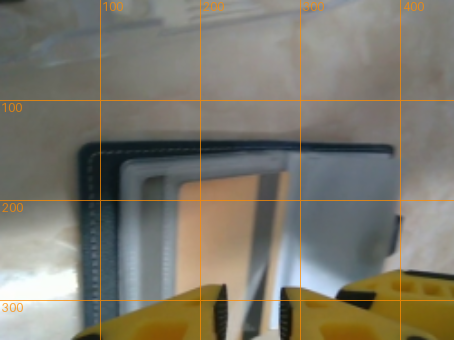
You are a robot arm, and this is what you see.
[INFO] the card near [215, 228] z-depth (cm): 13.2
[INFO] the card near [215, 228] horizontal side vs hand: left
